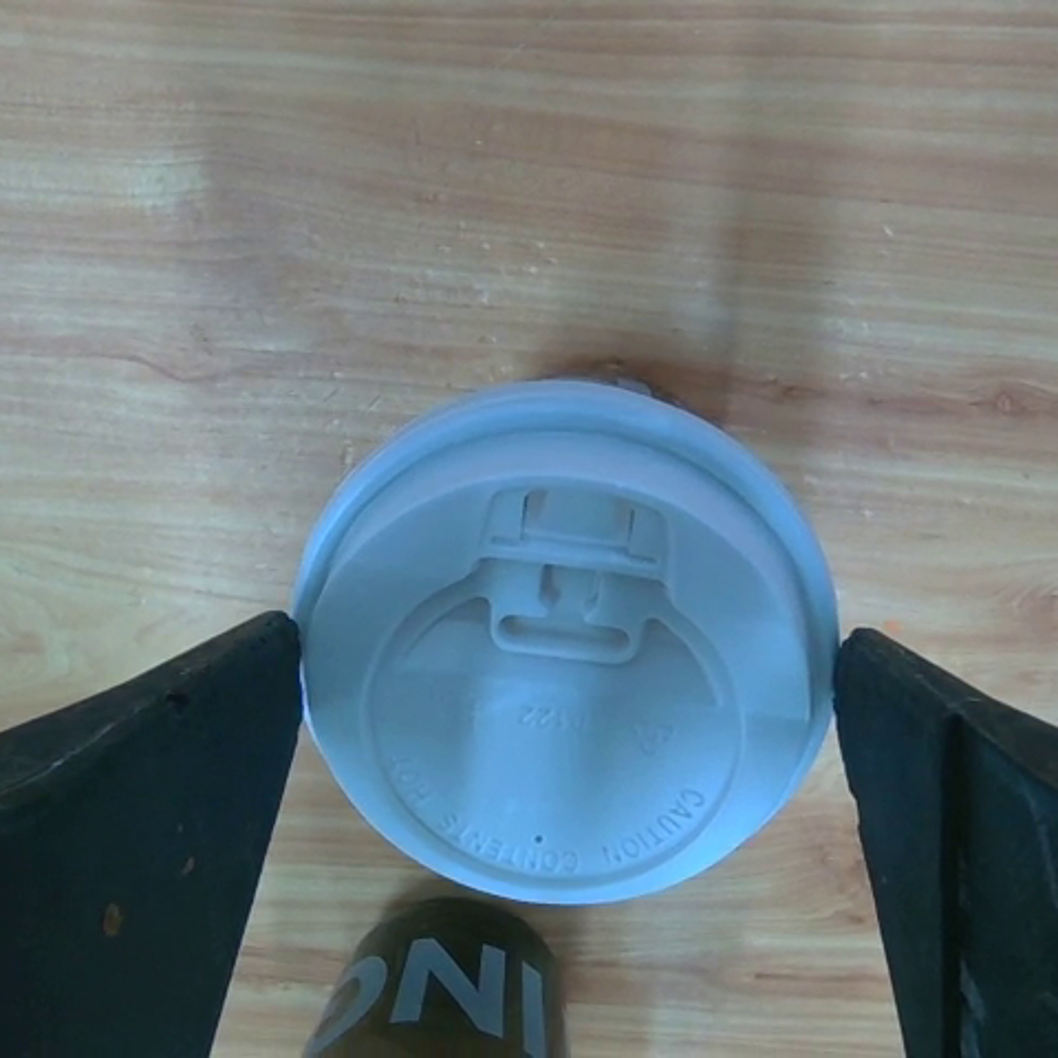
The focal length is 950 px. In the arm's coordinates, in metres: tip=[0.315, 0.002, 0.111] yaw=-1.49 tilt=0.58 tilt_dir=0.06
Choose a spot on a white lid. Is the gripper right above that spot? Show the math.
White lid: at (563, 607)
Where the gripper would land: (565, 637)
Error right in the picture ≈ 0.001 m
Error up in the picture ≈ 0.008 m
Picture right, in the arm's axes = (cos(yaw), sin(yaw)) = (cos(-1.49), sin(-1.49)) = (0.081, -0.997)
Picture up, in the arm's axes = (-sin(yaw), cos(yaw)) = (0.997, 0.081)
Move = error right × picture right + error up × picture up = 0.001 × (0.081, -0.997) + 0.008 × (0.997, 0.081) = (0.008, 0.000) m
Target = tip + move = (0.315, 0.002) + (0.008, 0.000) = (0.323, 0.002) m
Length of the move = √(0.008² + 0.000²) = 0.008 m
Lined up (within 0.02 m)? 0.008 < 0.02, so yes
